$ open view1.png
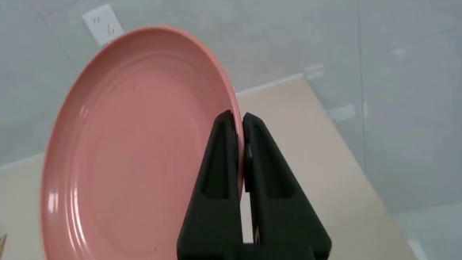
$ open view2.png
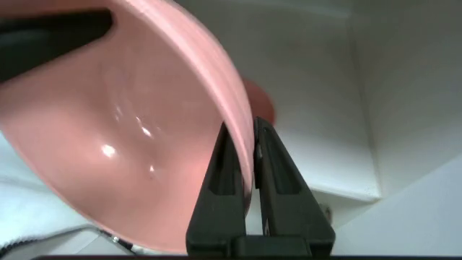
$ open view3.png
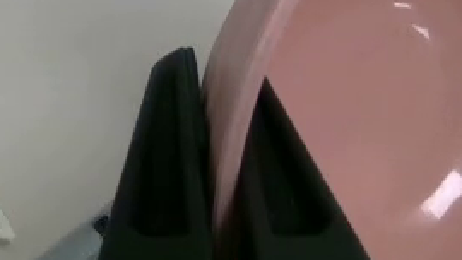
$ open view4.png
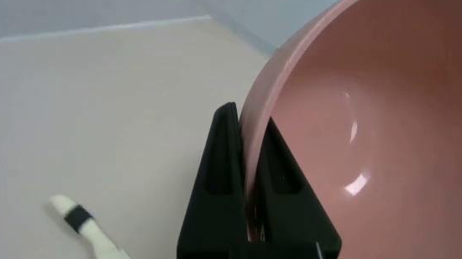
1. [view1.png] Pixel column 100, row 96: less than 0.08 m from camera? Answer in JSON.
{"estimate": false}
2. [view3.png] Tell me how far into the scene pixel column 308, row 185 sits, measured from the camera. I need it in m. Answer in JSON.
{"estimate_m": 0.084}
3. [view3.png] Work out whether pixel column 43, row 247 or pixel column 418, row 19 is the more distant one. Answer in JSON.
{"estimate": "pixel column 43, row 247"}
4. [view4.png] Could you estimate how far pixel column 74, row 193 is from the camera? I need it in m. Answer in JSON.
{"estimate_m": 0.336}
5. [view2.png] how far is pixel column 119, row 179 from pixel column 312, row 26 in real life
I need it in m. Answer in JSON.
{"estimate_m": 0.514}
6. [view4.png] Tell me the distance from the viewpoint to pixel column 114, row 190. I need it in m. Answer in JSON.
{"estimate_m": 0.357}
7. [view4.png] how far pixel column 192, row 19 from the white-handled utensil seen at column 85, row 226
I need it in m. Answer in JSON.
{"estimate_m": 0.686}
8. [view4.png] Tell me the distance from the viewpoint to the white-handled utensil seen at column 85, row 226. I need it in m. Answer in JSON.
{"estimate_m": 0.301}
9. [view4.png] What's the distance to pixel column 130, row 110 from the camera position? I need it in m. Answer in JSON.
{"estimate_m": 0.469}
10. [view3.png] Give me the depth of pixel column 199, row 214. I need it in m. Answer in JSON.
{"estimate_m": 0.078}
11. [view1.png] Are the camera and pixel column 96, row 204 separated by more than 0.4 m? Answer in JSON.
{"estimate": false}
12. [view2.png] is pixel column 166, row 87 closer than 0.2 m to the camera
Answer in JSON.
{"estimate": true}
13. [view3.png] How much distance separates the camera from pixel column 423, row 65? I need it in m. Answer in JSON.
{"estimate_m": 0.162}
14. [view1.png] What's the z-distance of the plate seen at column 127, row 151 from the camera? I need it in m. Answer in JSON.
{"estimate_m": 0.170}
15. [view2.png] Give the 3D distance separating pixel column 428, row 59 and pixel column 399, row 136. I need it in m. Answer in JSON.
{"estimate_m": 0.102}
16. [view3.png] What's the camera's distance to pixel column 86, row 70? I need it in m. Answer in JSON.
{"estimate_m": 0.374}
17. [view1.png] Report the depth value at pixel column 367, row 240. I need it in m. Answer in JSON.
{"estimate_m": 0.349}
